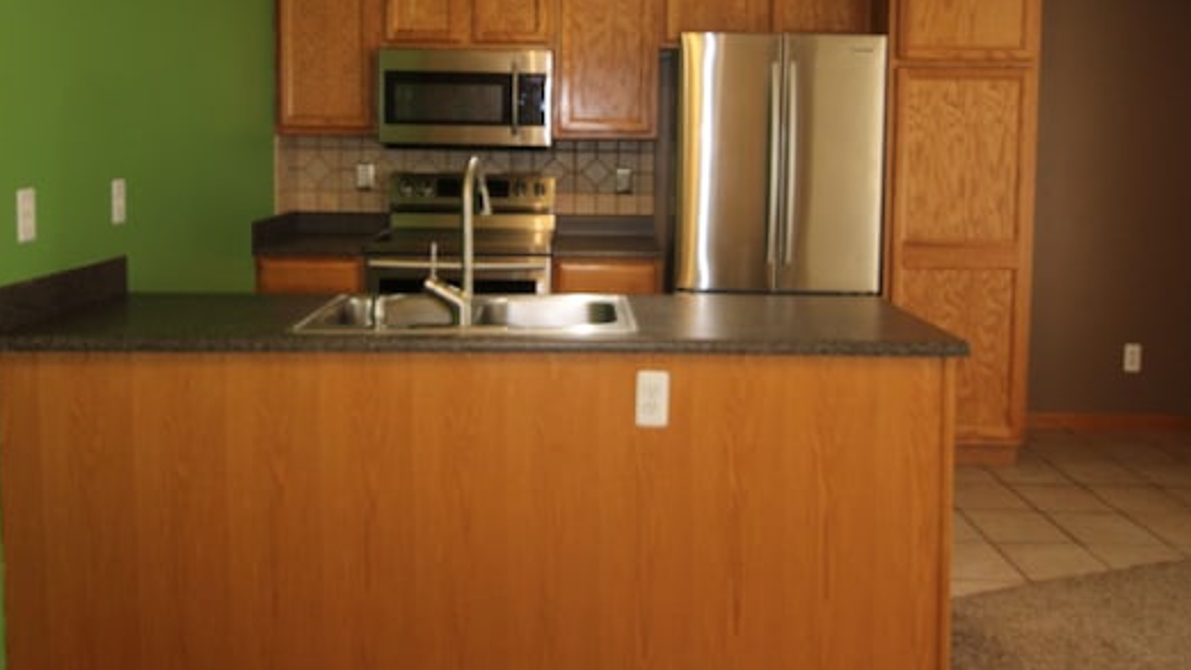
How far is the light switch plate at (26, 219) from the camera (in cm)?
252.1
